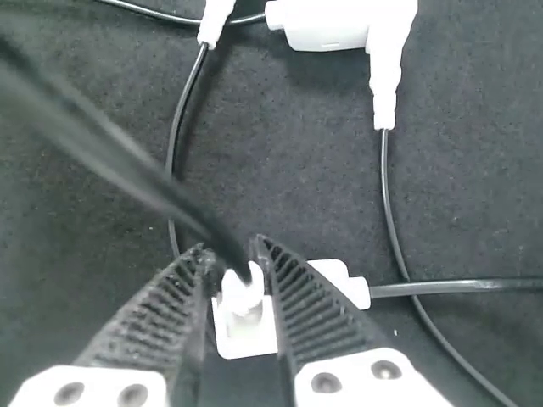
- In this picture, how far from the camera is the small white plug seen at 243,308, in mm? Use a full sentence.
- The small white plug seen at 243,308 has a depth from the camera of 114 mm.
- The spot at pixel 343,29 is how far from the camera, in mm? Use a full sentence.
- From the look of it, the spot at pixel 343,29 is 144 mm from the camera.
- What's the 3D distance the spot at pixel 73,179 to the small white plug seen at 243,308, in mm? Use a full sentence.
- The vector from the spot at pixel 73,179 to the small white plug seen at 243,308 has a length of 93 mm.
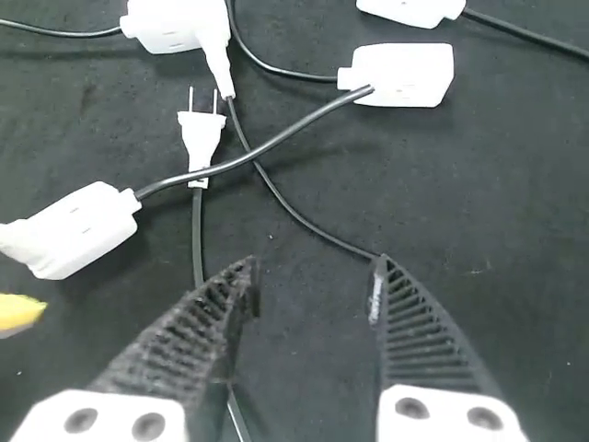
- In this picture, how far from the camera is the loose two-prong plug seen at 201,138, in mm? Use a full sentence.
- The loose two-prong plug seen at 201,138 has a depth from the camera of 214 mm.
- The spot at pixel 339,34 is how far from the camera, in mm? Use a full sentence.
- From the look of it, the spot at pixel 339,34 is 238 mm from the camera.
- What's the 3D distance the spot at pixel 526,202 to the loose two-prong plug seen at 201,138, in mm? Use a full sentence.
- The vector from the spot at pixel 526,202 to the loose two-prong plug seen at 201,138 has a length of 170 mm.
